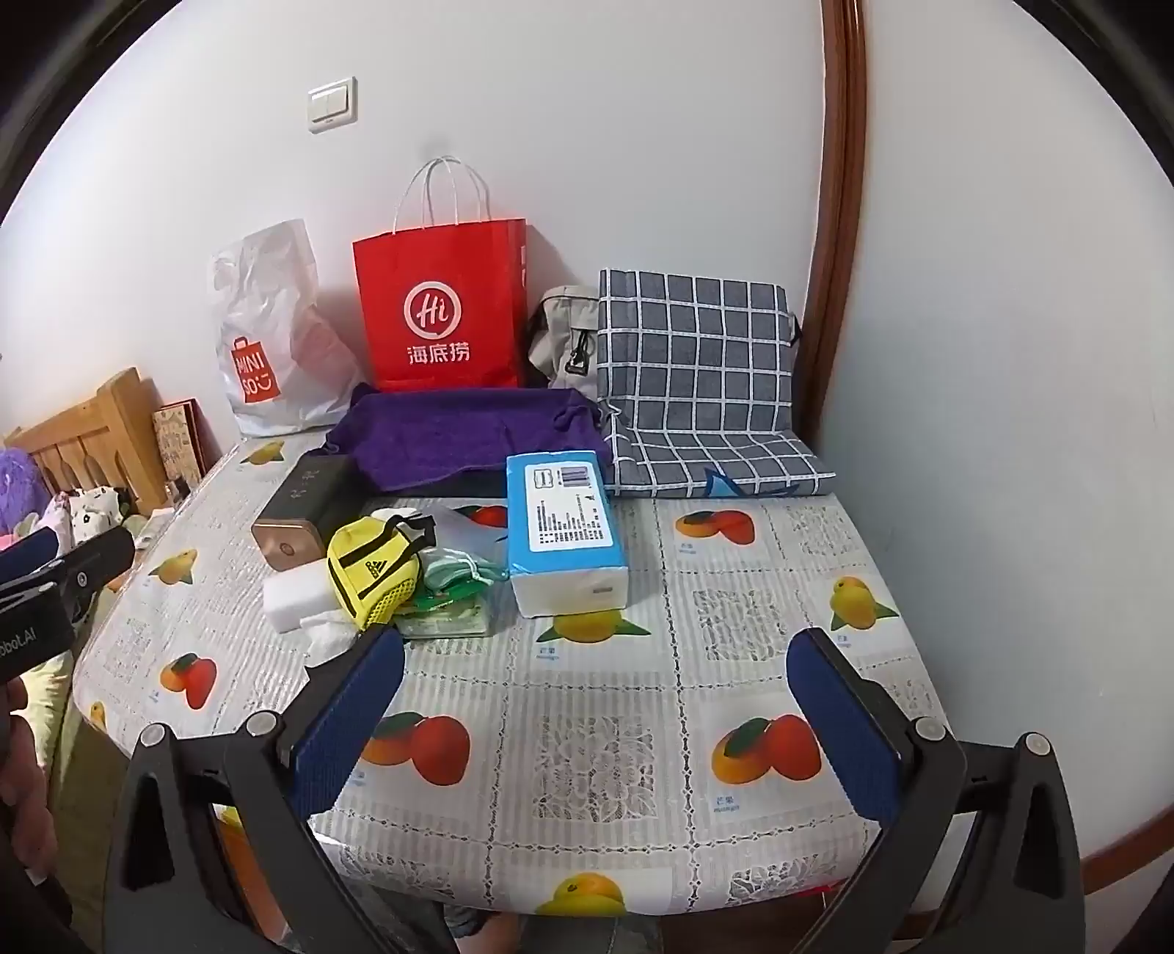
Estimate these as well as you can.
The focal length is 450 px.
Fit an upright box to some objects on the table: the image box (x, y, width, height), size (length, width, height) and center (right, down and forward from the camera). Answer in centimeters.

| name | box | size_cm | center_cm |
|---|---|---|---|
| blue and white box | [506, 451, 123, 167] | [14.6, 8.7, 5.9] | [-2.3, 4.9, 39.1] |

